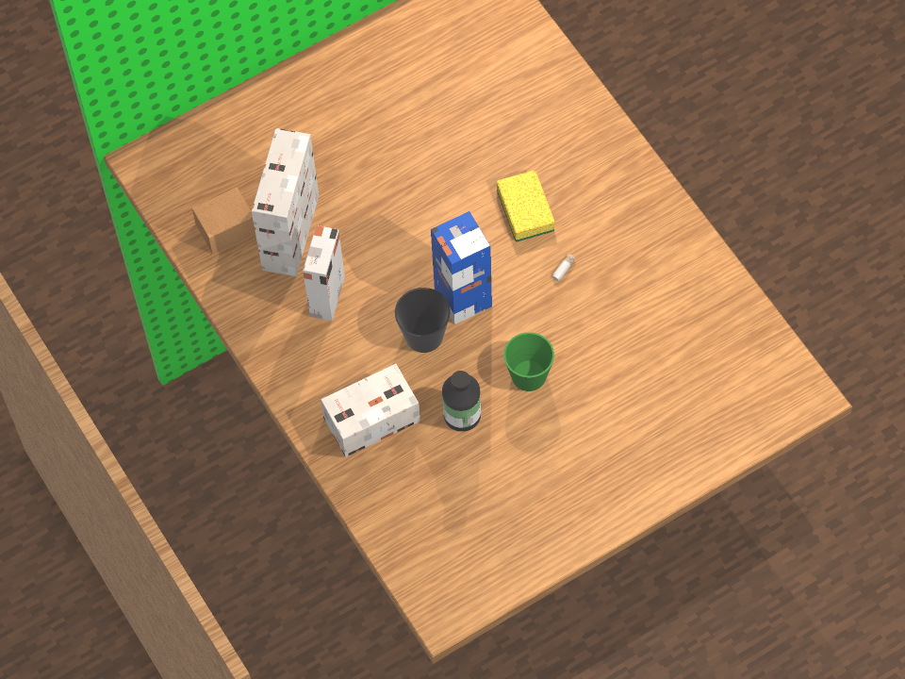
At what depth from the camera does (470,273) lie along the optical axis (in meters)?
4.105

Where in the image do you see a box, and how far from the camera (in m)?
[462, 266], 4.072 m

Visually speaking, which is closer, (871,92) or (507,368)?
(507,368)

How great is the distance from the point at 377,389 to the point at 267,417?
106.2 cm

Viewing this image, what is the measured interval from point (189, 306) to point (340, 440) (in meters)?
0.962

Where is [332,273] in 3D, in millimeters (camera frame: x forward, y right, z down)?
(4153, -191, -105)

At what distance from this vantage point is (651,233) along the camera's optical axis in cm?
429.9

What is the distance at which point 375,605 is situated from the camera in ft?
16.250

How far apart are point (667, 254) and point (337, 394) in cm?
60.5

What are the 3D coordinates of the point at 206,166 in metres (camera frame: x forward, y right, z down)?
(4.377, -0.411, -0.289)

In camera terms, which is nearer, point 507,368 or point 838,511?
point 507,368

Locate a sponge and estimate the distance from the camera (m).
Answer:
[525, 206], 4.290 m

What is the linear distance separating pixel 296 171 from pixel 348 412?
1.288 ft

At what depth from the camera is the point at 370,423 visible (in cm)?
407.9

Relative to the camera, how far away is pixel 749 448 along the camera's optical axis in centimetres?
412.1

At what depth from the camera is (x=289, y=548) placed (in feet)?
16.437

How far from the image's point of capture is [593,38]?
5.513m

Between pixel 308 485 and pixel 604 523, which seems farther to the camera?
pixel 308 485

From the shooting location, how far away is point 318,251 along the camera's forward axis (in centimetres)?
411.6
